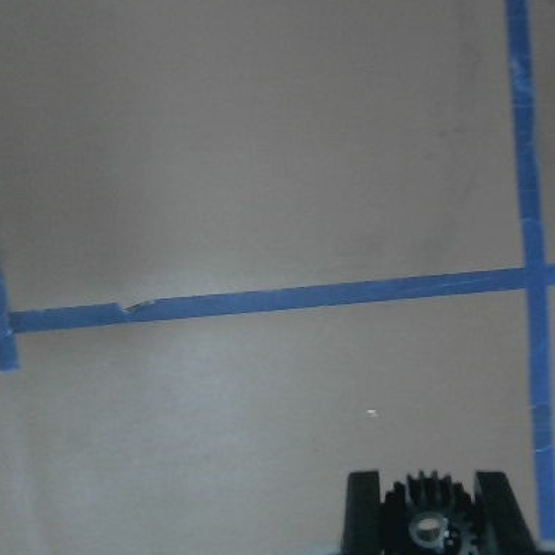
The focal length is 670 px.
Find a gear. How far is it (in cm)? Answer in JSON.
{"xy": [429, 531], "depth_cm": 13.7}
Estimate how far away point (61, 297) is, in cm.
30.6
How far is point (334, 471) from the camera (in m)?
0.32
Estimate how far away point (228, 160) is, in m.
0.30
